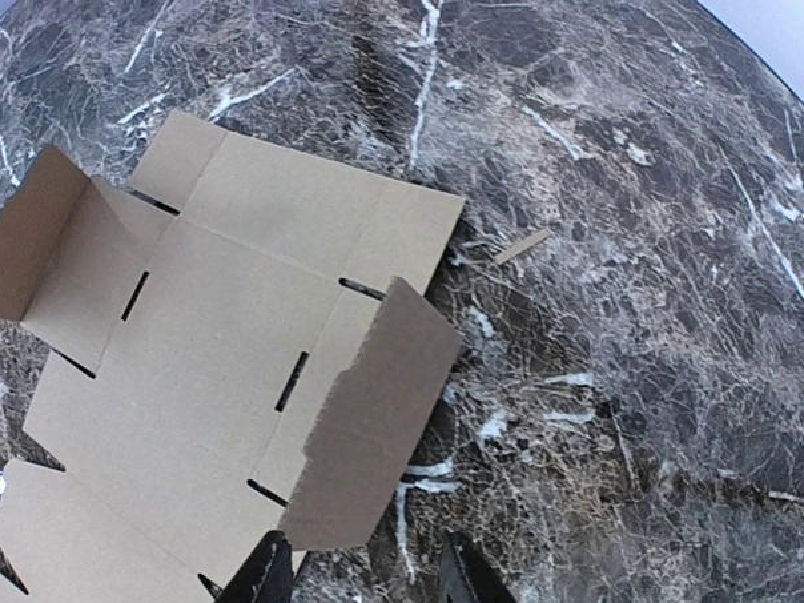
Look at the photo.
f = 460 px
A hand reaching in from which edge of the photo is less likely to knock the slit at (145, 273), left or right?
right
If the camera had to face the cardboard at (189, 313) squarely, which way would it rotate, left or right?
left
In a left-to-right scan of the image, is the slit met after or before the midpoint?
before
